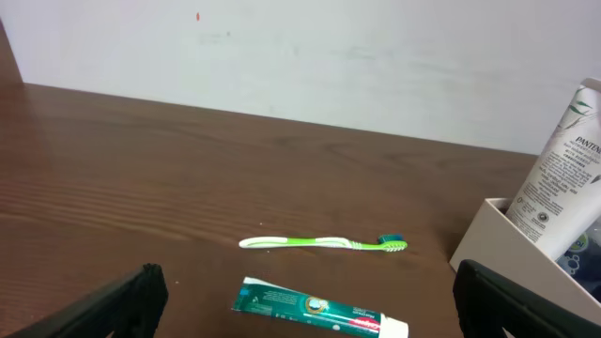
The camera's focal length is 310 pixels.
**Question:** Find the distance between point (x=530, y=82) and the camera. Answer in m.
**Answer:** Around 0.553 metres.

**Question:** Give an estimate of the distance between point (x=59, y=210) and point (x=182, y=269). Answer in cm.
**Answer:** About 16.4 centimetres apart.

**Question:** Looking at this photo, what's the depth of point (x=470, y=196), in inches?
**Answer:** 18.3 inches or so.

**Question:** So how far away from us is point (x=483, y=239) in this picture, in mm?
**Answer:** It's roughly 295 millimetres from the lens.

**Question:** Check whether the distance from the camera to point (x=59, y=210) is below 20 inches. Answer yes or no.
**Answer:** Yes

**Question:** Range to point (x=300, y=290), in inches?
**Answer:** 11.2 inches or so.

